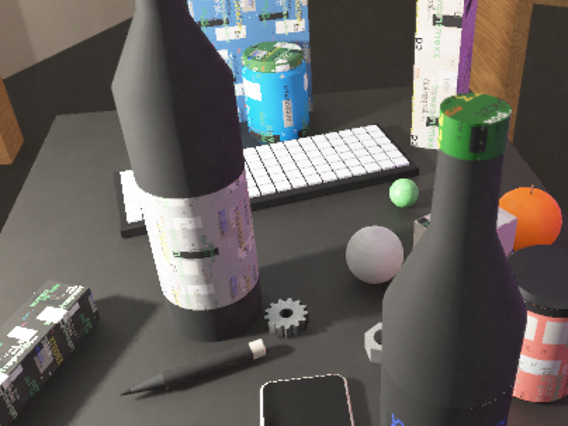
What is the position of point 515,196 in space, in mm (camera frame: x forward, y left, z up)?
(627, -234, 17)

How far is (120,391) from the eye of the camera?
54.6 cm

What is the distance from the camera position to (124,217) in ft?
2.412

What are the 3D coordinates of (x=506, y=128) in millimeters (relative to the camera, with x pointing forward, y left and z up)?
(260, -93, 35)

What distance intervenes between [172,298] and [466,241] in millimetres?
340

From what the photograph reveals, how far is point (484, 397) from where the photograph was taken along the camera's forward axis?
31.6cm

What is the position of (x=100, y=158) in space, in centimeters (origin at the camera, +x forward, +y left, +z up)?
(88.1, 24.2, 7.2)

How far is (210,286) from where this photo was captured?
54.5cm

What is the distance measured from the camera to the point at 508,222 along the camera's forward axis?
582 mm

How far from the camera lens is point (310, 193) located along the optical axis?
29.79 inches

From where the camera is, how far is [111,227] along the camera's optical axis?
746 millimetres

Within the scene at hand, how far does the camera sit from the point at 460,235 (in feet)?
0.934

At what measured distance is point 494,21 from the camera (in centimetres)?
185.6
